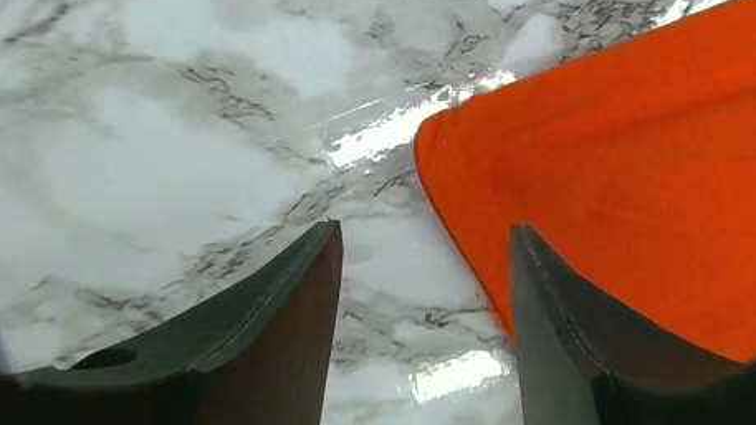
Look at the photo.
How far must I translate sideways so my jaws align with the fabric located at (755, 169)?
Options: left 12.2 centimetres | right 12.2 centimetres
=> right 12.2 centimetres
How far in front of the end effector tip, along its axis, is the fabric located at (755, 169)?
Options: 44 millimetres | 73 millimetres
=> 73 millimetres
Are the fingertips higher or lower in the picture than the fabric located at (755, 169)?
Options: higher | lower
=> lower
